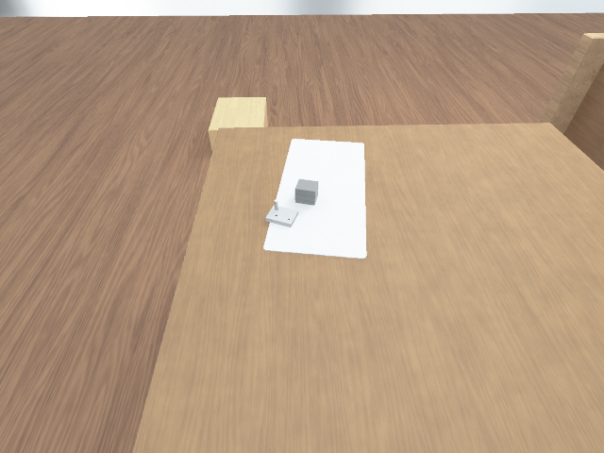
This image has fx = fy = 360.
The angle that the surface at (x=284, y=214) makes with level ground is 0 deg.
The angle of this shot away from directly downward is 46 deg.
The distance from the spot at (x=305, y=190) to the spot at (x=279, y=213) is 8.7 cm.
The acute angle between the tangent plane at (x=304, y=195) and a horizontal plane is 90 deg.
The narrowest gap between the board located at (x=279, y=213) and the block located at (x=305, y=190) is 3.9 cm.
